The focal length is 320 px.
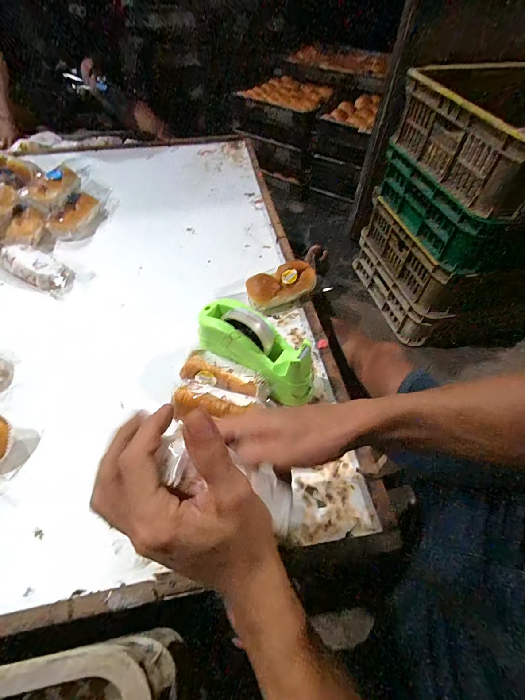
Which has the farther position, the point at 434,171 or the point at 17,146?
the point at 17,146

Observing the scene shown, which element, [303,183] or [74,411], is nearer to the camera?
[74,411]

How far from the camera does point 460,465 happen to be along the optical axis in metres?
0.423

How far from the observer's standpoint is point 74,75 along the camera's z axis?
136.6 cm

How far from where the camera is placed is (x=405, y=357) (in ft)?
3.226

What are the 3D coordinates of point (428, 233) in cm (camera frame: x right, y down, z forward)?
(40.1, -28.1, 77.6)

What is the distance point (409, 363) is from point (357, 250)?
1.576ft

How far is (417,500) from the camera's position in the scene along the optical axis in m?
0.427

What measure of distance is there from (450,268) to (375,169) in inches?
18.04

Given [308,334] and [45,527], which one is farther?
[308,334]

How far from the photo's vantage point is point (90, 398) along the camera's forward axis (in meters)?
0.512

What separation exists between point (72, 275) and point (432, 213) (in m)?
0.818

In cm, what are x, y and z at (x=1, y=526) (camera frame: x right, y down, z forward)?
(-32.4, 21.9, 39.9)

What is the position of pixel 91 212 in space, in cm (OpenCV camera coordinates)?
(-43.5, -35.2, 81.9)

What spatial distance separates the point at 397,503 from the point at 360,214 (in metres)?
0.994

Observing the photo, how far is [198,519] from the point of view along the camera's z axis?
0.186m

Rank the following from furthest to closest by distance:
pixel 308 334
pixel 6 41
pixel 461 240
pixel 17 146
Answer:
pixel 6 41, pixel 17 146, pixel 461 240, pixel 308 334

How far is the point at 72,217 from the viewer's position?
763 mm

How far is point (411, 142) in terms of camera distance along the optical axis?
0.806 metres

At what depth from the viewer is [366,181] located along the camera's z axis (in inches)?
41.55

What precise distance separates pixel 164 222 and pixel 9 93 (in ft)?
4.554

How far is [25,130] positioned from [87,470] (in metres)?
1.832

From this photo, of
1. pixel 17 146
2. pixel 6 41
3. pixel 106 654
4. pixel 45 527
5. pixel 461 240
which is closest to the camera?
pixel 106 654
